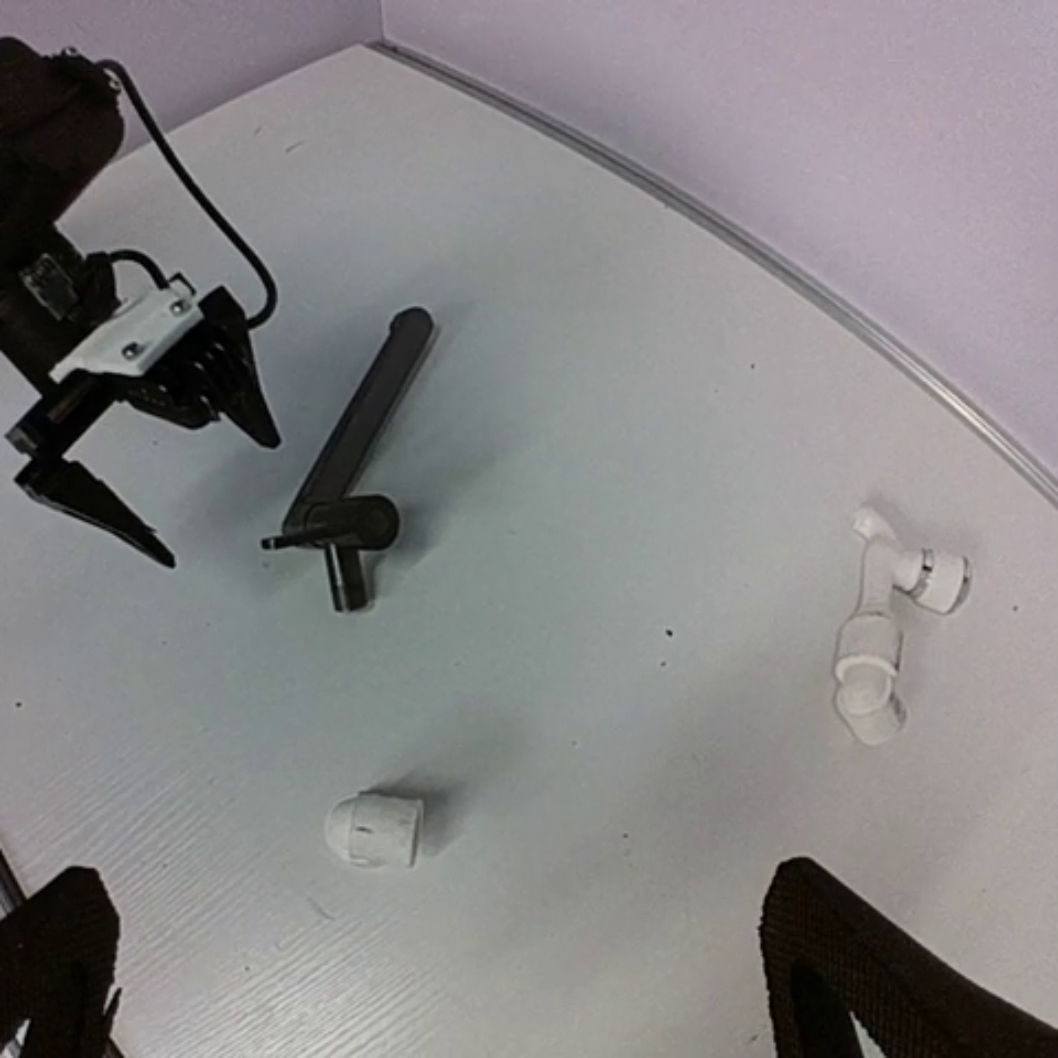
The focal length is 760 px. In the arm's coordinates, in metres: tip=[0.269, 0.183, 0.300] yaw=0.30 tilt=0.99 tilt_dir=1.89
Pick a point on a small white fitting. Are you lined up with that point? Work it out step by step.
Small white fitting: at (371, 827)
Going straight down, the gripper lands at: (467, 923)
Error right in the picture ≈ -0.044 m
Error up in the picture ≈ 0.044 m
Picture right, in the arm's axes = (cos(yaw), sin(yaw)) = (cos(0.30), sin(0.30)) = (0.955, 0.296)
Picture up, in the arm's axes = (-sin(yaw), cos(yaw)) = (-0.296, 0.955)
Move = error right * picture right + error up * picture up = -0.044 * (0.955, 0.296) + 0.044 * (-0.296, 0.955) = (-0.055, 0.029) m
Goal = tip + move = (0.269, 0.183) + (-0.055, 0.029) = (0.214, 0.212) m
Distance to move = sqrt((-0.055)^2 + 0.029^2) = 0.062 m
Lined up (within 0.02 m)? 0.062 >= 0.02, so no
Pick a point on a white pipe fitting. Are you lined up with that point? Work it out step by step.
White pipe fitting: at (933, 578)
Going straight down, the gripper lands at: (467, 923)
Error right in the picture ≈ 0.289 m
Error up in the picture ≈ 0.168 m
Picture right, in the arm's axes = (cos(yaw), sin(yaw)) = (cos(0.30), sin(0.30)) = (0.955, 0.296)
Picture up, in the arm's axes = (-sin(yaw), cos(yaw)) = (-0.296, 0.955)
Move = error right * picture right + error up * picture up = 0.289 * (0.955, 0.296) + 0.168 * (-0.296, 0.955) = (0.226, 0.246) m
Goal = tip + move = (0.269, 0.183) + (0.226, 0.246) = (0.495, 0.429) m
Distance to move = sqrt(0.226^2 + 0.246^2) = 0.334 m
Lined up (within 0.02 m)? 0.334 >= 0.02, so no
